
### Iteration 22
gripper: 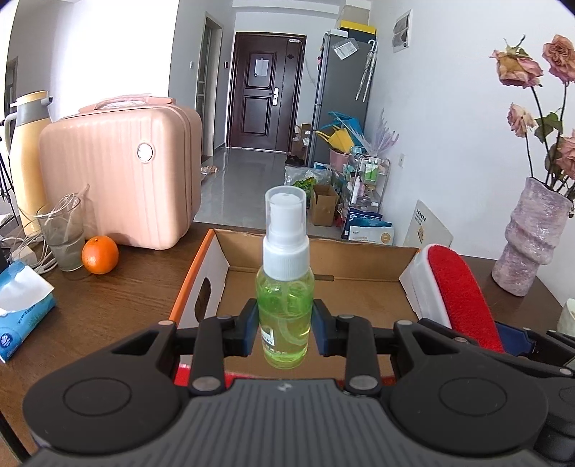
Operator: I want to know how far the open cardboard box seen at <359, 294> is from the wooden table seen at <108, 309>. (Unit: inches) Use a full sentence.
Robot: A straight line from the open cardboard box seen at <359, 294> to the wooden table seen at <108, 309> would be 14.4 inches long.
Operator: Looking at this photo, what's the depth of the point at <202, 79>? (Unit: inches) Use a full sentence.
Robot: Along the camera's viewing axis, the point at <202, 79> is 118.9 inches out.
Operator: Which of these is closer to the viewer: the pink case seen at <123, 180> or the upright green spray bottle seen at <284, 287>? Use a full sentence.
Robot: Between the pink case seen at <123, 180> and the upright green spray bottle seen at <284, 287>, the lens is nearest to the upright green spray bottle.

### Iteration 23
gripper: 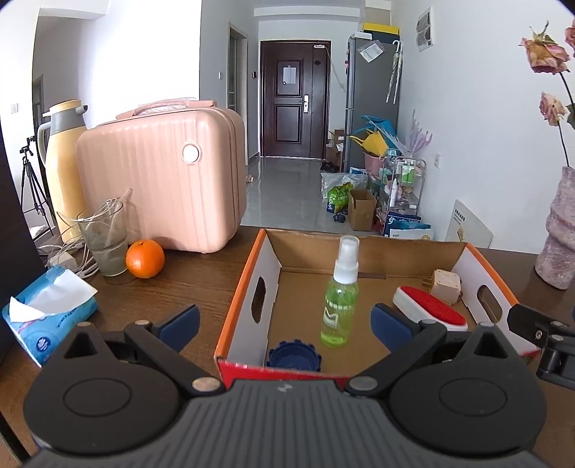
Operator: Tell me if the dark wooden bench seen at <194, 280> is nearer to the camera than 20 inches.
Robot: yes
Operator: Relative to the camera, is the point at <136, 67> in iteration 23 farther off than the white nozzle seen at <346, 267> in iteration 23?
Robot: yes

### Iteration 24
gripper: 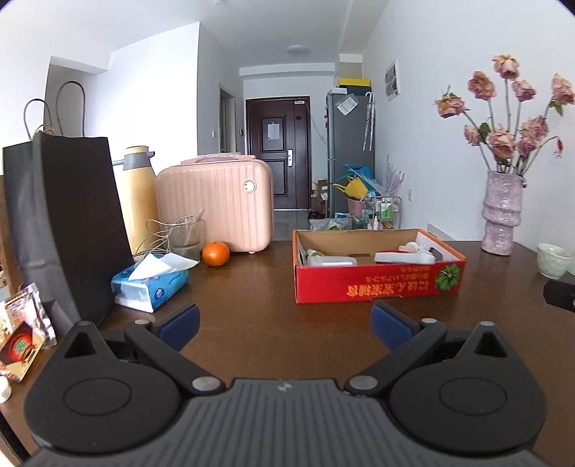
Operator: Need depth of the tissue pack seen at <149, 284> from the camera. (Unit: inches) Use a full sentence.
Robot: Measured from the camera, the tissue pack seen at <149, 284> is 16.2 inches away.
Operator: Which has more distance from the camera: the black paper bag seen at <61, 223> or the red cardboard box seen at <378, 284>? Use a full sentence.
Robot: Comparing how far the red cardboard box seen at <378, 284> and the black paper bag seen at <61, 223> are from the camera, the farther is the red cardboard box.
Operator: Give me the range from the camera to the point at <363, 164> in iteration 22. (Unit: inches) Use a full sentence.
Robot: The camera sees the point at <363, 164> in iteration 22 at a depth of 70.4 inches.
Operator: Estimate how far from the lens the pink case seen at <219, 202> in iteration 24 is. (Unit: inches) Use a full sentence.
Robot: The pink case seen at <219, 202> in iteration 24 sits 25.2 inches from the camera.
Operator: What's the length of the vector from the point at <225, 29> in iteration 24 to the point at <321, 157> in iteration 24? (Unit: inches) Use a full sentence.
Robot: The straight-line distance between the point at <225, 29> in iteration 24 and the point at <321, 157> in iteration 24 is 111.0 inches.
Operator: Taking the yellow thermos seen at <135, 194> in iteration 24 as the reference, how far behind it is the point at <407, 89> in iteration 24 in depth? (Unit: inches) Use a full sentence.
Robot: The depth offset of the point at <407, 89> in iteration 24 relative to the yellow thermos seen at <135, 194> in iteration 24 is 43.0 inches.
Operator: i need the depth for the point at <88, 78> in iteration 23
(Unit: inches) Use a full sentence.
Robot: As far as I can tell, the point at <88, 78> in iteration 23 is 85.6 inches from the camera.
